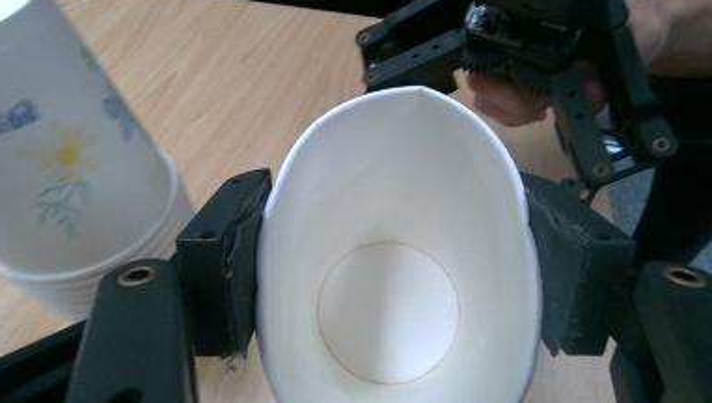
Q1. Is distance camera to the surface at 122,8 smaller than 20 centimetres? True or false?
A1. False.

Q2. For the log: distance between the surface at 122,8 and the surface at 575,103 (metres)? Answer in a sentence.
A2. A straight line from the surface at 122,8 to the surface at 575,103 would be 0.493 metres long.

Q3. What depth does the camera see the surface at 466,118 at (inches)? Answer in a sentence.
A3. Looking through the camera, the surface at 466,118 is about 3.8 inches away.

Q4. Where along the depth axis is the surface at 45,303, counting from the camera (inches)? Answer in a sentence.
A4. The estimated depth of the surface at 45,303 from the camera is 6.3 inches.

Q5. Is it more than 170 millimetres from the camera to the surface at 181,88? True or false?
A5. True.

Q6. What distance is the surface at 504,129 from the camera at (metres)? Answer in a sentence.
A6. Measured from the camera, the surface at 504,129 is 0.335 metres away.

